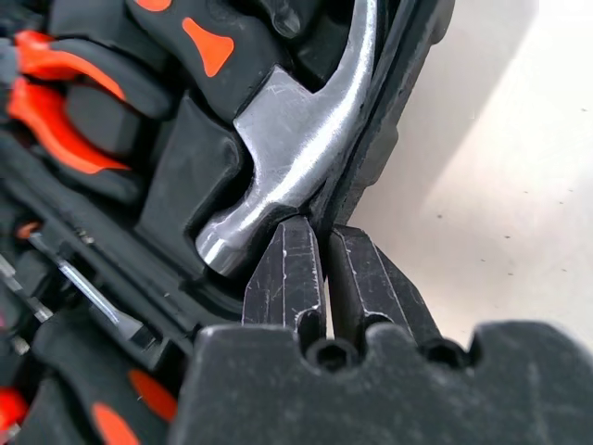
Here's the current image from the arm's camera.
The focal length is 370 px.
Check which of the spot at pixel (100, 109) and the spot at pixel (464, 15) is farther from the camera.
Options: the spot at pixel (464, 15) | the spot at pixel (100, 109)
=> the spot at pixel (100, 109)
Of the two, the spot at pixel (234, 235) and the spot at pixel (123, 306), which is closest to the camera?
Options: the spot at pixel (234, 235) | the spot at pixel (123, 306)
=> the spot at pixel (234, 235)
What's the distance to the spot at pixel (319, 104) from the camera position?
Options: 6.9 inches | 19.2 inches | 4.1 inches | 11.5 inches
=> 4.1 inches
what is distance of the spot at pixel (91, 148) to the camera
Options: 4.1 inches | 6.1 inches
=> 6.1 inches
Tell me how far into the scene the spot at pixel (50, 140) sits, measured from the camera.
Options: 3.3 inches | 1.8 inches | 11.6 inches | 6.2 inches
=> 6.2 inches
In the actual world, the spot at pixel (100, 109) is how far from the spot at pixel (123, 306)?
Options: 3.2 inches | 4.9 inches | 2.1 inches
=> 3.2 inches
